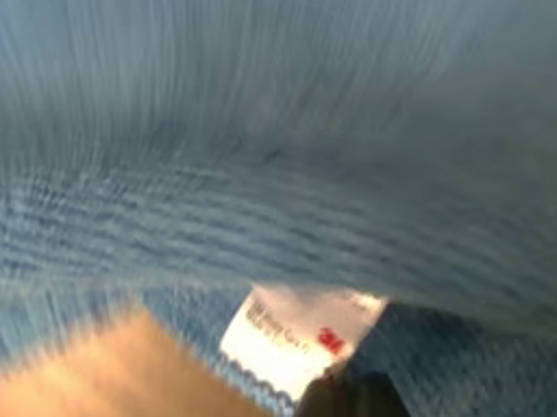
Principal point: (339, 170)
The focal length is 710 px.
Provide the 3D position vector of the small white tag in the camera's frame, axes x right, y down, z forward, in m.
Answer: [-0.008, 0.030, 0.137]
